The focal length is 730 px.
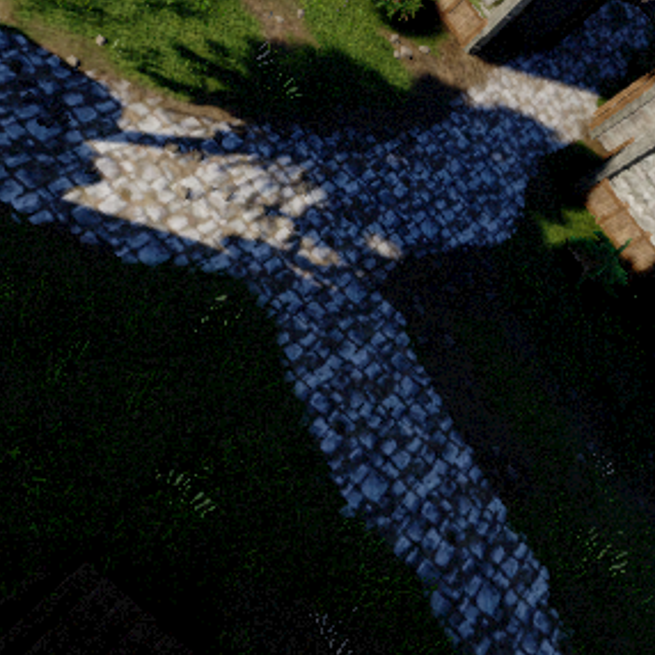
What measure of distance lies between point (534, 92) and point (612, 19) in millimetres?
6122

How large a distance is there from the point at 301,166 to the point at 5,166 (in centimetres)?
530

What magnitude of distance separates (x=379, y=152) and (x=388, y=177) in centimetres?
65

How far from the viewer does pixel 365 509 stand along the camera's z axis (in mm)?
13130

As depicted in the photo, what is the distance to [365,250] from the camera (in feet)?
51.3

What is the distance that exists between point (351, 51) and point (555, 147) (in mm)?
6610

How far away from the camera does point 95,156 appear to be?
13.6 m

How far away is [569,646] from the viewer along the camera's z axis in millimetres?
13226

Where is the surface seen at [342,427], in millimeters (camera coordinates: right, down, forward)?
(360, 1755, 13675)

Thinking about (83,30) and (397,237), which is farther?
(397,237)

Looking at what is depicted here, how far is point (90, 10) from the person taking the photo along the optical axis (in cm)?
1446

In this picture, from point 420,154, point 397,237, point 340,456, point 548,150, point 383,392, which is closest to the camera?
point 340,456

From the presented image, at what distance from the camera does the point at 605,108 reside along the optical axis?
819 inches

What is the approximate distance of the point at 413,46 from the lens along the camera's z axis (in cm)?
1834

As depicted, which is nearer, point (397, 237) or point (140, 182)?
point (140, 182)

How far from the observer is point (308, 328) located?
564 inches

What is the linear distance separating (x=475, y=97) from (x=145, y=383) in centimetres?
1155

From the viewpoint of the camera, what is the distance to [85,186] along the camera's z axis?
13.4m

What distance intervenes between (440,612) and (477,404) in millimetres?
4146

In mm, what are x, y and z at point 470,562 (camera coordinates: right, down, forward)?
(2629, 4176, 13331)

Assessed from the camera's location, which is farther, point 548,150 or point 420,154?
point 548,150

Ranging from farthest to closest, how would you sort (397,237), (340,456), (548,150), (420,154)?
(548,150) > (420,154) > (397,237) > (340,456)

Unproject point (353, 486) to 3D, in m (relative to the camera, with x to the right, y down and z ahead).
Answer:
(0.55, 2.73, 13.25)
